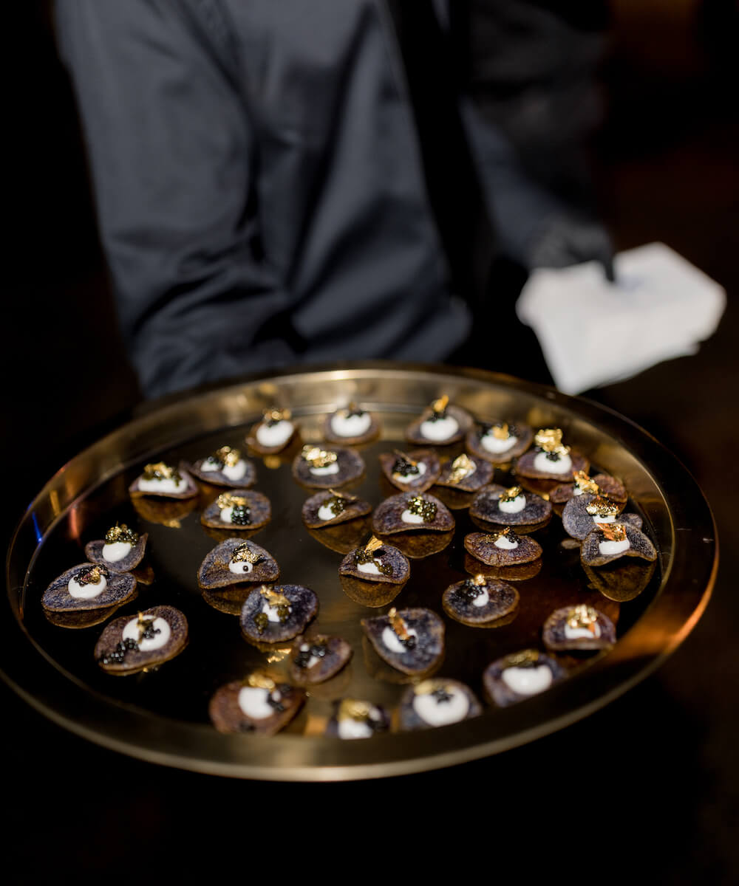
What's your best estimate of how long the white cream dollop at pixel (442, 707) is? 2.2cm
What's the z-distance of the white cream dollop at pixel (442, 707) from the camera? 45.3cm
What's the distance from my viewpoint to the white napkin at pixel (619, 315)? 82.4cm
